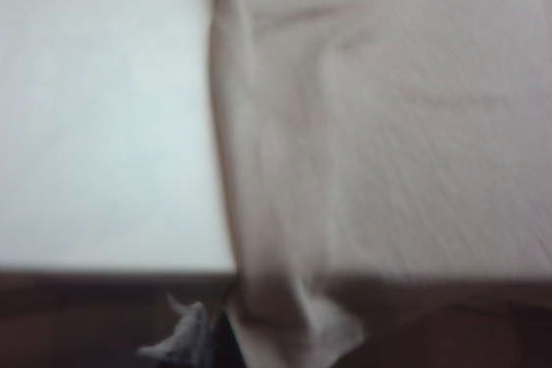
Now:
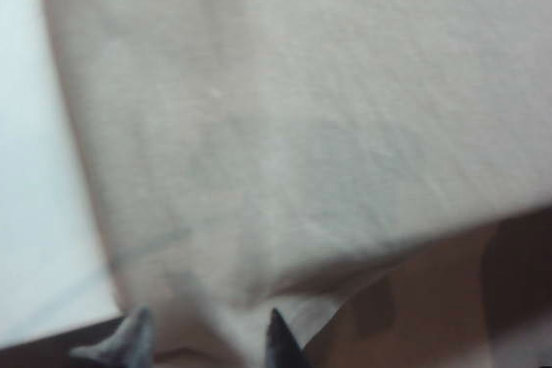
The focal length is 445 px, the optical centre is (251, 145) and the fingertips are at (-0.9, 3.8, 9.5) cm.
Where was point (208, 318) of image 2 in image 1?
[290, 286]
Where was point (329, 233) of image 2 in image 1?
[368, 255]
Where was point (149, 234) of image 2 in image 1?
[259, 218]
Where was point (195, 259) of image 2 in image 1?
[285, 242]
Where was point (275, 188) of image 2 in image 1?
[334, 212]
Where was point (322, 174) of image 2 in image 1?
[364, 212]
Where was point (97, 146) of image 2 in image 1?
[234, 157]
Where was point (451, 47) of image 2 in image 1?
[455, 149]
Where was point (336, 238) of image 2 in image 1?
[372, 260]
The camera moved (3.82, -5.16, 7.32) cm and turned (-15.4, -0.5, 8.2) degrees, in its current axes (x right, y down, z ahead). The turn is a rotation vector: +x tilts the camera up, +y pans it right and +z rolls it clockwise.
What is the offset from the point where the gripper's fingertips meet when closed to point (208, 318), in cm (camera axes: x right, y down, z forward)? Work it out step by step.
Same point in image 1: (290, 286)
Lens distortion: small
Without the rotation = (290, 286) rotated by (15.4, 0.5, -8.2) degrees = (303, 156)
Parallax in y = 156 - 318 = -162 px
Pixels from centre = 156 - 145 = 11 px
Depth = (focal length · move down - pixels from centre · move ahead) / parallax = (445 · (-5.16) - 11 · 7.32) / (-162) = (-2296.2 - 80.52) / (-162) = -2376.72 / (-162) = 14.7 cm
Right of the camera = (x - centre x) · depth / focal length = (208 - 251) · 14.7 / 445 = -1.4 cm
Down from the camera = (y - centre y) · depth / focal length = (318 - 145) · 14.7 / 445 = 5.7 cm
Offset = (right, down, depth) - fingertips = (-1.4, 5.7, 14.7) - (-0.9, 3.8, 9.5) = (-0.5, 1.9, 5.2) cm
Between the fingers? no
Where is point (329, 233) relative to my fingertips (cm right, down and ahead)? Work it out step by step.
Same point in image 1: (368, 255)
Lens distortion: small
Without the rotation = (368, 255) rotated by (15.4, 0.5, -8.2) degrees = (375, 116)
Parallax in y = 116 - 233 = -117 px
Pixels from centre = 116 - 145 = -29 px
Depth = (focal length · move down - pixels from centre · move ahead) / parallax = (445 · (-5.16) - (-29) · 7.32) / (-117) = (-2296.2 - (-212.28)) / (-117) = -2083.92 / (-117) = 17.8 cm
Right of the camera = (x - centre x) · depth / focal length = (329 - 251) · 17.8 / 445 = 3.1 cm
Down from the camera = (y - centre y) · depth / focal length = (233 - 145) · 17.8 / 445 = 3.5 cm
Offset = (right, down, depth) - fingertips = (3.1, 3.5, 17.8) - (-0.9, 3.8, 9.5) = (4.0, -0.3, 8.3) cm
Between the fingers? no
